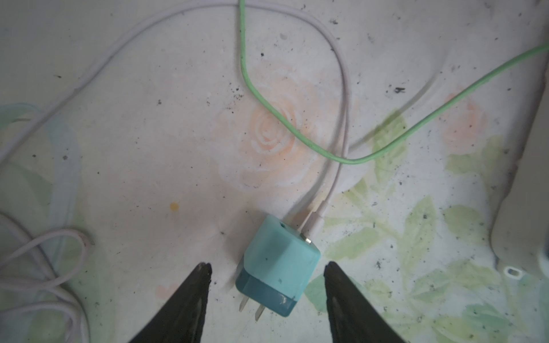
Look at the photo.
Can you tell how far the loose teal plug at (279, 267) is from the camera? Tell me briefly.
Maybe 11.9 centimeters.
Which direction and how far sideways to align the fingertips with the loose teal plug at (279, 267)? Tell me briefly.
0.8 centimeters to the right, more or less.
